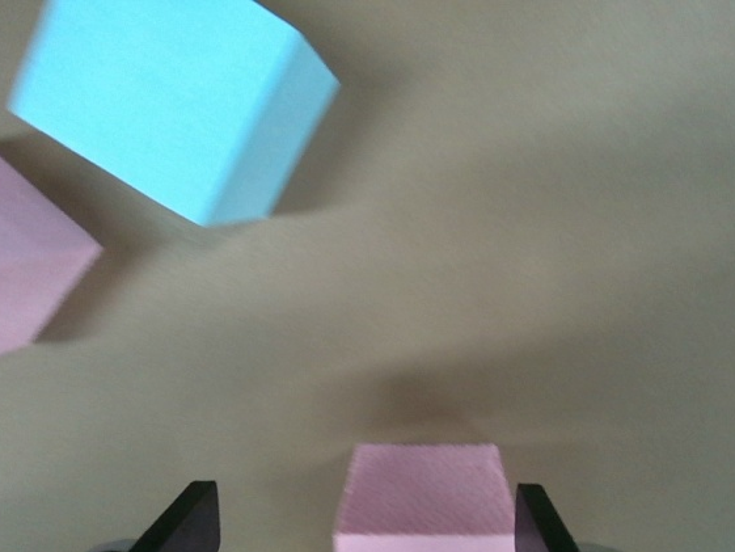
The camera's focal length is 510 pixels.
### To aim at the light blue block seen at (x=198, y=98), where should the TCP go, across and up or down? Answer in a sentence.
Adjust 42 mm to the left and 123 mm up.

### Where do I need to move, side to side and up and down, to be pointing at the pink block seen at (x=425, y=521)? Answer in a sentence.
Correction is 19 mm to the right and 4 mm down.

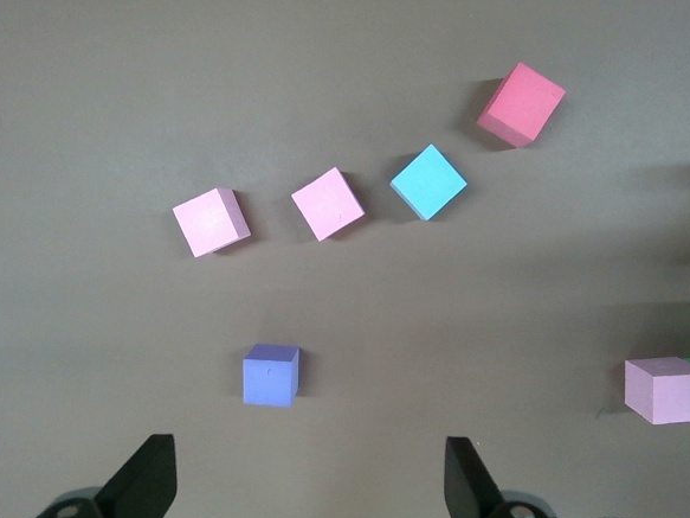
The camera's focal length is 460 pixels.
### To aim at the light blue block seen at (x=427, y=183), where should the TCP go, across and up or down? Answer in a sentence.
Adjust 108 mm to the right and 149 mm up.

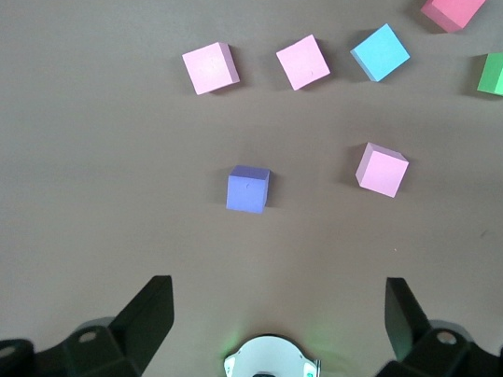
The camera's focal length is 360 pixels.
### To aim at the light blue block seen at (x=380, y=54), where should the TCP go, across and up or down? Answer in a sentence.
Adjust 125 mm to the right and 186 mm up.

